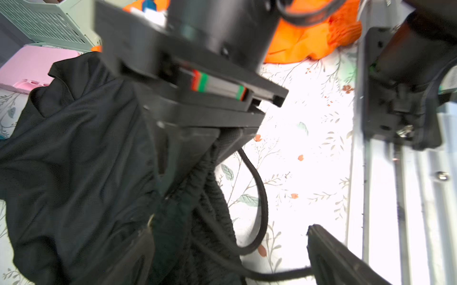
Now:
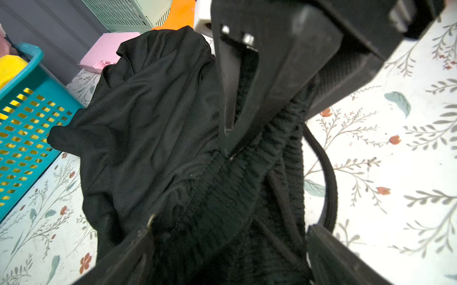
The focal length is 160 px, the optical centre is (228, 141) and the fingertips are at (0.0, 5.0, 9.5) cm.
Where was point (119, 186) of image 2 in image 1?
[63, 228]
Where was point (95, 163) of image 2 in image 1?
[27, 205]
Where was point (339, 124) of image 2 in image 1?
[266, 147]
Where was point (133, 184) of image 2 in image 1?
[80, 224]
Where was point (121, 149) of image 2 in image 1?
[62, 185]
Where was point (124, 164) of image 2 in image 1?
[67, 202]
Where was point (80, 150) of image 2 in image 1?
[4, 193]
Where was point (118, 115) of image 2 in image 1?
[55, 147]
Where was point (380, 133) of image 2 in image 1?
[292, 153]
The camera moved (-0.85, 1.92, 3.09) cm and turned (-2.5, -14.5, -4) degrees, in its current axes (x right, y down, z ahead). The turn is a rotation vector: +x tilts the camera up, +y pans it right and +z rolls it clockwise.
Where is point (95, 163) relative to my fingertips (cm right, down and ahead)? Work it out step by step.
Same point in image 1: (27, 205)
Lens distortion: small
With the camera's turn undone = (27, 205) rotated by (2.5, 14.5, 4) degrees = (107, 174)
Shift in x = 107 - 95 = 12 px
Pixels from centre = 107 - 228 = -121 px
Depth = (focal length * move right - pixels from centre * move ahead) / shift = (160 * (-0.85) - (-121) * 3.09) / 12 = (-136 - (-373.89)) / 12 = 237.89 / 12 = 19.8 cm
Right of the camera ~ -16.5 cm
Down from the camera ~ 2.5 cm
Offset = (right, down, depth) - fingertips = (-16.5, 2.5, 19.8) - (0.0, 5.0, 9.5) = (-16.5, -2.5, 10.3) cm
Between the fingers? no
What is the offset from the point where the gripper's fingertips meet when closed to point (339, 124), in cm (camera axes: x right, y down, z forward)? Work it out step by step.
Same point in image 1: (266, 147)
Lens distortion: small
With the camera's turn undone = (266, 147) rotated by (2.5, 14.5, 4) degrees = (312, 145)
Shift in x = 312 - 339 = -27 px
Pixels from centre = 312 - 228 = 84 px
Depth = (focal length * move right - pixels from centre * move ahead) / shift = (160 * (-0.85) - 84 * 3.09) / (-27) = (-136 - 259.56) / (-27) = -395.56 / (-27) = 14.7 cm
Right of the camera = (x - centre x) * depth / focal length = (339 - 228) * 14.7 / 160 = 10.2 cm
Down from the camera = (y - centre y) * depth / focal length = (124 - 141) * 14.7 / 160 = -1.6 cm
Offset = (right, down, depth) - fingertips = (10.2, -1.6, 14.7) - (0.0, 5.0, 9.5) = (10.2, -6.6, 5.2) cm
Between the fingers? no
